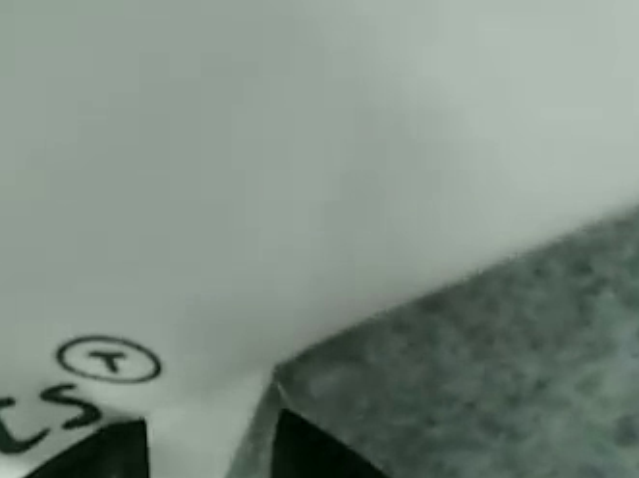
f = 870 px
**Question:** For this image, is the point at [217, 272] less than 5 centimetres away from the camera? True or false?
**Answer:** false

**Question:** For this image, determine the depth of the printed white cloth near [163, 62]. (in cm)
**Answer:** 10 centimetres

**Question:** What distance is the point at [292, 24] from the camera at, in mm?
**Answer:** 102 millimetres

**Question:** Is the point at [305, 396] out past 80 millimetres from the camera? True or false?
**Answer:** true

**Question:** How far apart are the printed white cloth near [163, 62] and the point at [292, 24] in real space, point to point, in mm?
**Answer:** 15 millimetres

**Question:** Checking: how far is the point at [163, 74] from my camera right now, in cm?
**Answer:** 10 centimetres

